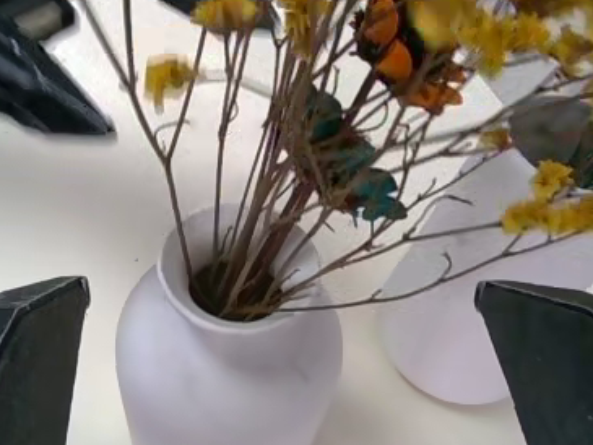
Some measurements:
The depth of the surface at (4,30) is 7 inches.
Comparing the surface at (307,259) with the surface at (56,388), the nearer to the camera is the surface at (56,388).
Relative to the camera, the surface at (174,410) sits at a depth of 8 inches.
